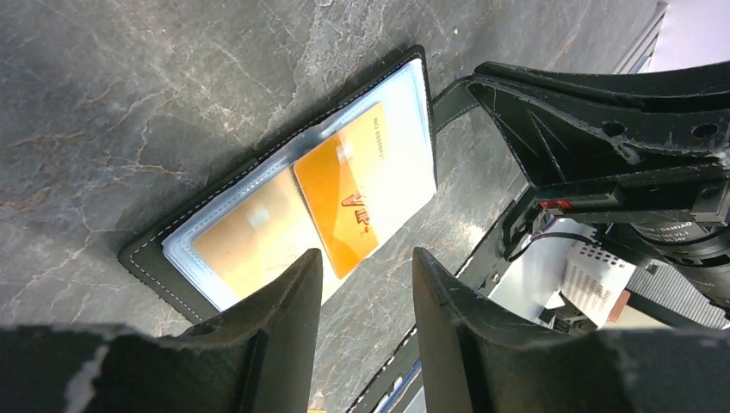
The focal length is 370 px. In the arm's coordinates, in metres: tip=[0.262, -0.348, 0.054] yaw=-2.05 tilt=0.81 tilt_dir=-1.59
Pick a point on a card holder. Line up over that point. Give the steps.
Card holder: at (143, 260)
Spot straight below the gripper: (312, 218)
Offset right in the picture ~ -0.068 m
Offset up in the picture ~ 0.011 m, after correcting for the viewing angle (in raw pixels, the point is below the landing spot)
Picture right, in the arm's axes = (cos(yaw), sin(yaw)) = (cos(-2.05), sin(-2.05)) = (-0.461, -0.887)
Picture up, in the arm's axes = (-sin(yaw), cos(yaw)) = (0.887, -0.461)
Move = offset right * picture right + offset up * picture up = -0.068 * (-0.461, -0.887) + 0.011 * (0.887, -0.461) = (0.041, 0.055) m
New position = tip + move = (0.262, -0.348) + (0.041, 0.055) = (0.303, -0.293) m
Length of the move = sqrt(0.041**2 + 0.055**2) = 0.069 m
Already lined up (within 0.02 m)? 0.069 >= 0.02, so no
